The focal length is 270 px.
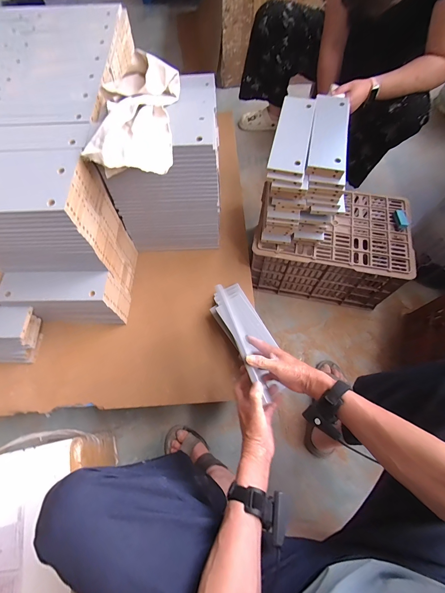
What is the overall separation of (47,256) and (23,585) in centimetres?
64.7

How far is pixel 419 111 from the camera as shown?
0.737 m

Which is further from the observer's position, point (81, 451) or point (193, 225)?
point (193, 225)

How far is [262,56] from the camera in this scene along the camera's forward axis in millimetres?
988

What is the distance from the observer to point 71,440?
0.586m

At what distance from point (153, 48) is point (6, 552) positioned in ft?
7.174

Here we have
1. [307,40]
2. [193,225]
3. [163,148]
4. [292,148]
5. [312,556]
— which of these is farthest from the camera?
[307,40]

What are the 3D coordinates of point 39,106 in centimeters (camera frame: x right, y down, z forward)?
(-42.3, -43.9, 63.0)

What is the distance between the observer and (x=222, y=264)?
0.881 metres

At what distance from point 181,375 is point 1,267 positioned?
0.518 metres

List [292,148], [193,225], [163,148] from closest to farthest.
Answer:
[163,148]
[292,148]
[193,225]

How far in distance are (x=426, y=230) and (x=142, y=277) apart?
2.875ft

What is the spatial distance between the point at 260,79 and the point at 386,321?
1033mm

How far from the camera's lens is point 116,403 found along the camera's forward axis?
715 mm

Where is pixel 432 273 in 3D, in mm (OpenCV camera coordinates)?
(676, -73, 880)

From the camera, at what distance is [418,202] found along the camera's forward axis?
2.976ft

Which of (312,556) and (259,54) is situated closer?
(312,556)

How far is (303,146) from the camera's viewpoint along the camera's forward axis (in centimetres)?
62.6

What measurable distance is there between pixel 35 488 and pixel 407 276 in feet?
3.276

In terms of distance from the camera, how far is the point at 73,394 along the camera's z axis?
0.725m

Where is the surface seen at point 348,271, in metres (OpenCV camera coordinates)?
(0.364, -0.073, 0.786)

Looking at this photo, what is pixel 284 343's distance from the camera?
923 mm
